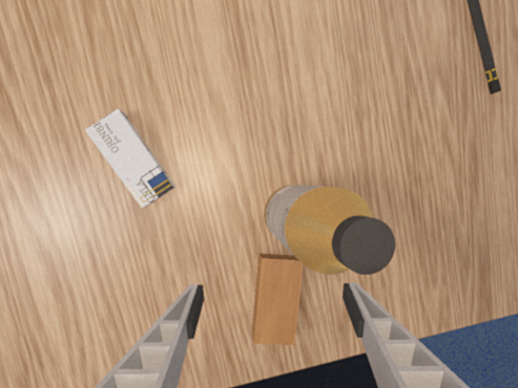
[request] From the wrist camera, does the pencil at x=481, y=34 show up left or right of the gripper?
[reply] right
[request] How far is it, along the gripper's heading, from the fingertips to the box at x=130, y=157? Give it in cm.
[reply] 16.3 centimeters
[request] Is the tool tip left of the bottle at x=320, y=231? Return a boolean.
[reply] true
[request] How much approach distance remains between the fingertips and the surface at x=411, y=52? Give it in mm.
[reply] 250 millimeters
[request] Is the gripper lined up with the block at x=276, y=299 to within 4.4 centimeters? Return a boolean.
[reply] false
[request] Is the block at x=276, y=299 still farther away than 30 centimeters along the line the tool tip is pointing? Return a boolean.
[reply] false
